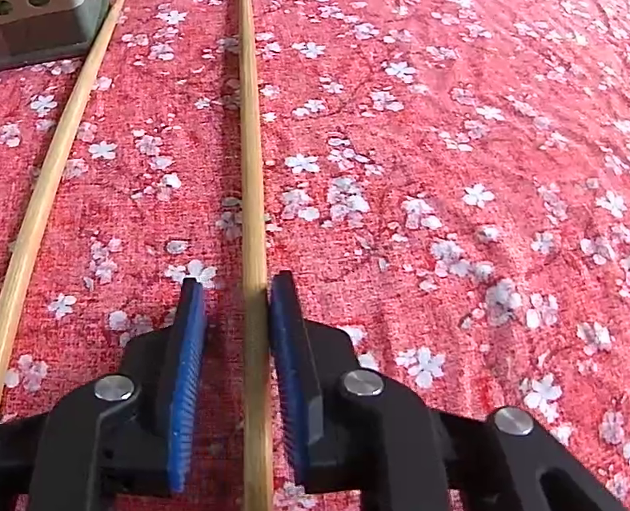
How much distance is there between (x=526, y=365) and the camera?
129 millimetres

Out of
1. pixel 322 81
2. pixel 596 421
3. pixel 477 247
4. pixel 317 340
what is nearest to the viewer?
pixel 317 340

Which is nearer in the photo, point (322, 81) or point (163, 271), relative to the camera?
point (163, 271)

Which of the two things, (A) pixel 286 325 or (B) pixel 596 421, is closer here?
(A) pixel 286 325

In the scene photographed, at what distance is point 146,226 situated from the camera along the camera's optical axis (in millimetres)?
145

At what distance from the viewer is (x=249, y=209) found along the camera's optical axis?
14.7 cm

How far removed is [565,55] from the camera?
206 millimetres

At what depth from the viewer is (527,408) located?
12.3 cm

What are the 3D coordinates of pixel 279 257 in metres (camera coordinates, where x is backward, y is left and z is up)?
(-0.143, 0.010, -0.001)

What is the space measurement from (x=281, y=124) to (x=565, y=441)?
0.139 metres

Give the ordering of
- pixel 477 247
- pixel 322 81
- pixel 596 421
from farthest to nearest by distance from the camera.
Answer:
pixel 322 81 > pixel 477 247 > pixel 596 421

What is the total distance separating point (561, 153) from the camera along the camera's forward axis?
17.2 centimetres

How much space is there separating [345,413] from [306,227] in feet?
0.255

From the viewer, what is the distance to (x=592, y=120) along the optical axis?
18.3 cm

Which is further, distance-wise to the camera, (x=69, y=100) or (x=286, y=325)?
(x=69, y=100)

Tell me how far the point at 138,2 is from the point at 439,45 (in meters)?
0.147

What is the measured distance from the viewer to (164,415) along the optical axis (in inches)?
2.98

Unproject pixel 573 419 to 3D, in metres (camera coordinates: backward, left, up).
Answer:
(-0.122, -0.074, -0.049)

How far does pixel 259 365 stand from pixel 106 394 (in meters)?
0.051

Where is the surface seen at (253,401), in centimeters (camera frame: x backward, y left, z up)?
(-11.7, 1.4, -3.6)

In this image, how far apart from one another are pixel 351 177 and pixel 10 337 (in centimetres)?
11.7

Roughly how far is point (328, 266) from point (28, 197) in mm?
103

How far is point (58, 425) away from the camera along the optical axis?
6.7 centimetres
